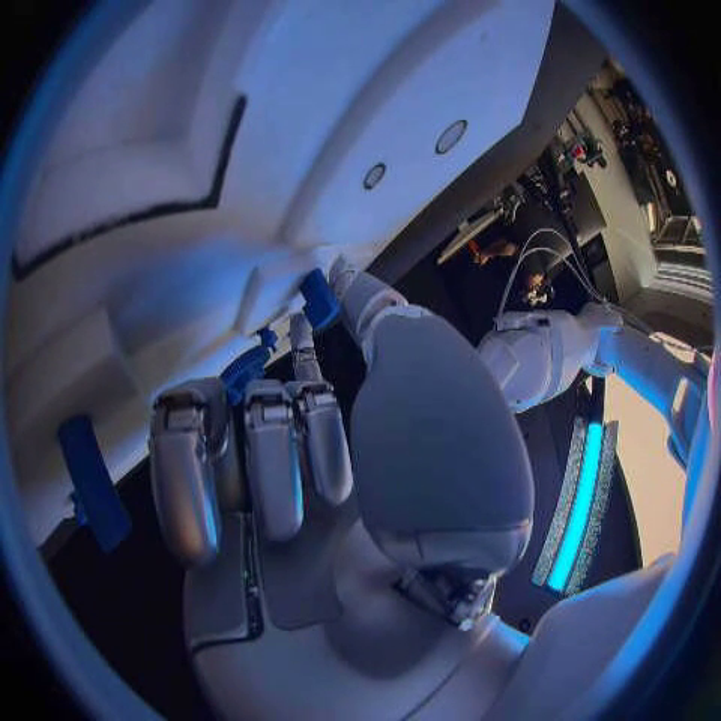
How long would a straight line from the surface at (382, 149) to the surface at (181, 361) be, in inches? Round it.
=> 5 inches
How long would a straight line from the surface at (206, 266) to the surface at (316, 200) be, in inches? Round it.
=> 2 inches
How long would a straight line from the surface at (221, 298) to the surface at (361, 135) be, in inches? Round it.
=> 3 inches
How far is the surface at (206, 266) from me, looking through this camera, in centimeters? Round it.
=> 6 centimeters
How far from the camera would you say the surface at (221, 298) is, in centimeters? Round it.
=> 8 centimeters
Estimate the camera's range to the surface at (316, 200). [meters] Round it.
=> 0.07 meters
